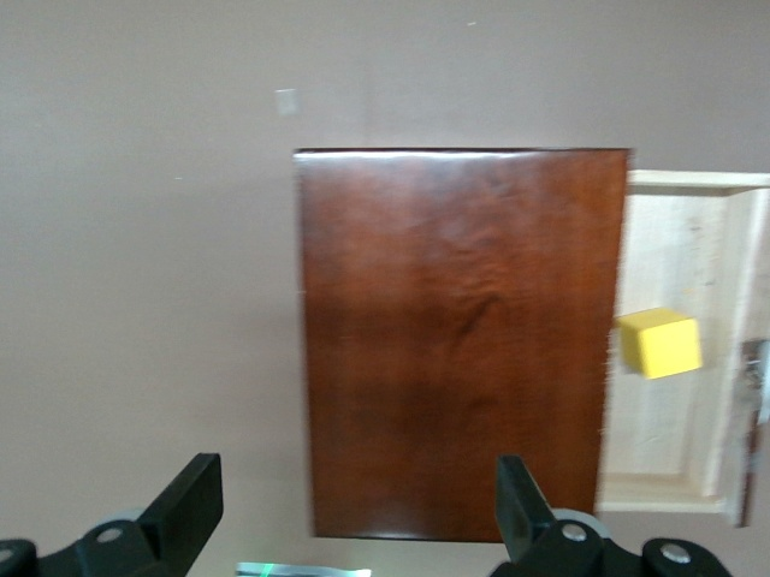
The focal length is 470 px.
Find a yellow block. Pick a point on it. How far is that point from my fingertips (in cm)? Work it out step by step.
Where the fingertips would meet: pixel (359, 469), depth ≈ 16.4 cm
Yellow block: pixel (658, 337), depth ≈ 41.8 cm
Ahead = object depth - fingertip depth = 41.8 - 16.4 = 25.4 cm
Right of the fingertips ≈ 25.4 cm
Down from the fingertips ≈ -2.3 cm
Total distance = √(ahead² + right² + down²) = √(25.4² + 25.4² + (-2.3)²) = 36.0 cm
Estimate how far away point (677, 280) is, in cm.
45.5
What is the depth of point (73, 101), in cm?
56.5
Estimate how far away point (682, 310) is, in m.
0.461
